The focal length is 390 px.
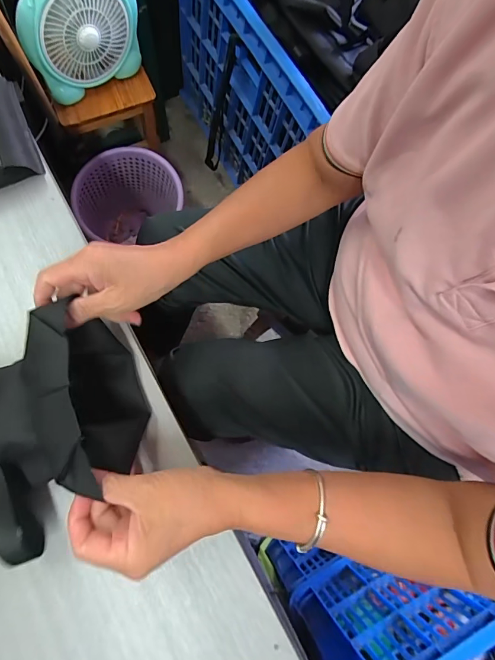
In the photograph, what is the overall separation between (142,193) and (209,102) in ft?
1.04

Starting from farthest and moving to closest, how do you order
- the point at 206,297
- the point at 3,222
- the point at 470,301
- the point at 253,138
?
1. the point at 253,138
2. the point at 206,297
3. the point at 3,222
4. the point at 470,301

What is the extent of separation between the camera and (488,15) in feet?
0.67

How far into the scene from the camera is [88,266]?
316mm

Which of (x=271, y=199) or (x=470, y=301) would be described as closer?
(x=470, y=301)

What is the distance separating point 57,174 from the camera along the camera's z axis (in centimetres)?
93.6

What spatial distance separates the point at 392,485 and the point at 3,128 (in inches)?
21.83

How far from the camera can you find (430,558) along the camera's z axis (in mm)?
361

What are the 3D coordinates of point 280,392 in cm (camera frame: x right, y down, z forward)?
(3.0, 6.9, 48.8)

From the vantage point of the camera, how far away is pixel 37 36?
61.0cm

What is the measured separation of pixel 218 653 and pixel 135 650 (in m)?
0.07

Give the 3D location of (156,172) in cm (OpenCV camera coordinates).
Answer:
(-25.3, -42.7, 96.8)

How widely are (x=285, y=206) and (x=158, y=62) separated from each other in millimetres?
887

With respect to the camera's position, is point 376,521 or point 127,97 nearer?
point 376,521

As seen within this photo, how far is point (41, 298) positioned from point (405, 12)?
36.70 inches

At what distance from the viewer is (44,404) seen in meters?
0.29

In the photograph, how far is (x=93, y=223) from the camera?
1.01m

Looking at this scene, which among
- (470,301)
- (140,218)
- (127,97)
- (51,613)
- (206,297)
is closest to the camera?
(470,301)

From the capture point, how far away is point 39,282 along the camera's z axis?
315 millimetres

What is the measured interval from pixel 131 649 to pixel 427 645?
389 millimetres

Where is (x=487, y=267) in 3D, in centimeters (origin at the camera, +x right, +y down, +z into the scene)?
(13.3, -4.0, 25.2)

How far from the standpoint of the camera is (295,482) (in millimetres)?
358

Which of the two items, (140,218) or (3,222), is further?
(140,218)
